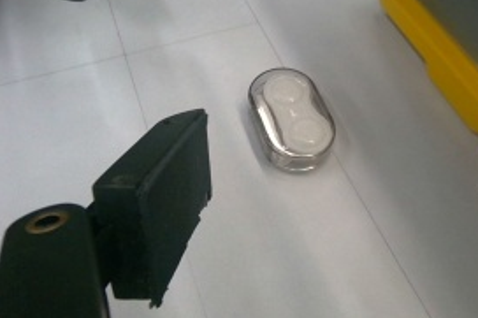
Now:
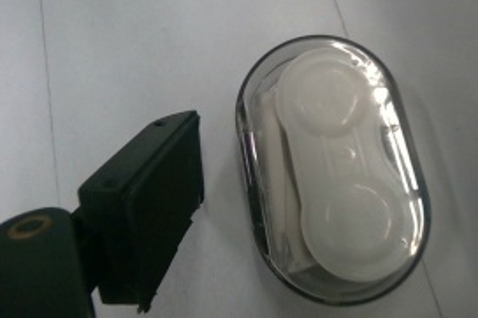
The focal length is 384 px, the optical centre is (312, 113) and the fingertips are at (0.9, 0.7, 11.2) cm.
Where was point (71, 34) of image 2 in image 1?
[149, 83]
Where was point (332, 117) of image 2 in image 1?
[289, 98]
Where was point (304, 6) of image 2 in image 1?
[266, 64]
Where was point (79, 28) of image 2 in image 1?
[153, 81]
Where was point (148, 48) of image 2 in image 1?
[191, 86]
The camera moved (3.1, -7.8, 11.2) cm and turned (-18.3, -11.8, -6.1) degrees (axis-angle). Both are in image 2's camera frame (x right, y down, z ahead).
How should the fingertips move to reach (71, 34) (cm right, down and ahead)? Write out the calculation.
In image 1: (149, 83)
Lens distortion: small
Corrected for the turn = (149, 83) rotated by (18.3, 11.8, 6.1) degrees = (238, -56)
Disparity in x = 238 − 71 = 167 px
Pixels from centre = 238 − 312 = -74 px
Depth = (focal length × move right − pixels from centre × move ahead) / disparity = (384 × 3.1 − (-74) × 11.2) / 167 = (1190.4 − (-828.8)) / 167 = 2019.2 / 167 = 12.1 cm
Right of the camera = (x − centre x) × depth / focal length = (71 − 312) × 12.1 / 384 = -7.6 cm
Down from the camera = (y − centre y) × depth / focal length = (34 − 113) × 12.1 / 384 = -2.5 cm
From the fingertips = (right, down, depth) − fingertips = (-7.6, -2.5, 12.1) − (0.9, 0.7, 11.2) = (-8.5, -3.2, 0.9) cm
Between the fingers? no
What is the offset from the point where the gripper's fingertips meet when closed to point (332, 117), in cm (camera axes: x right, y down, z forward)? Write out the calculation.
In image 1: (289, 98)
Lens distortion: small
Corrected for the turn = (289, 98) rotated by (18.3, 11.8, 6.1) degrees = (379, -30)
Disparity in y = -30 − 117 = -147 px
Pixels from centre = -30 − 113 = -143 px
Depth = (focal length × move down − pixels from centre × move ahead) / disparity = (384 × (-7.8) − (-143) × 11.2) / (-147) = (-2995.2 − (-1601.6)) / (-147) = -1393.6 / (-147) = 9.5 cm
Right of the camera = (x − centre x) × depth / focal length = (332 − 312) × 9.5 / 384 = 0.5 cm
Down from the camera = (y − centre y) × depth / focal length = (117 − 113) × 9.5 / 384 = 0.1 cm
From the fingertips = (right, down, depth) − fingertips = (0.5, 0.1, 9.5) − (0.9, 0.7, 11.2) = (-0.4, -0.6, -1.7) cm
Between the fingers? maybe
